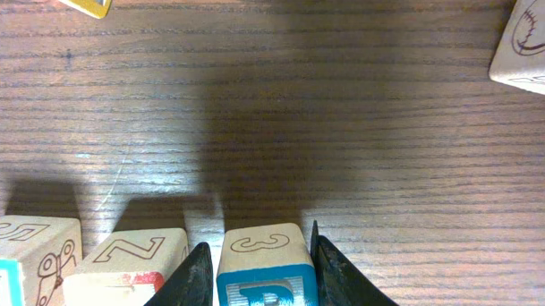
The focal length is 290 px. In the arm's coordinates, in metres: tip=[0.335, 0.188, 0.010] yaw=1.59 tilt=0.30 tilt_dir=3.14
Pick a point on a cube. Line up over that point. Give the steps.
Cube: at (265, 274)
Where the gripper would land: (255, 266)
Gap right in the picture: about 0.003 m
Gap up in the picture: about 0.005 m (measured in the arm's xy plane; from this camera angle, the point appears below the landing spot)
Picture right, in the arm's axes = (cos(yaw), sin(yaw)) = (cos(1.59), sin(1.59)) = (-0.019, 1.000)
Picture up, in the arm's axes = (-sin(yaw), cos(yaw)) = (-1.000, -0.019)
Move = gap right * picture right + gap up * picture up = 0.003 * (-0.019, 1.000) + 0.005 * (-1.000, -0.019) = (-0.005, 0.003) m
Target = tip + move = (0.335, 0.188) + (-0.005, 0.003) = (0.330, 0.191) m
Distance to move = sqrt((-0.005)^2 + 0.003^2) = 0.006 m
Already lined up (within 0.02 m)? 0.006 < 0.02, so yes
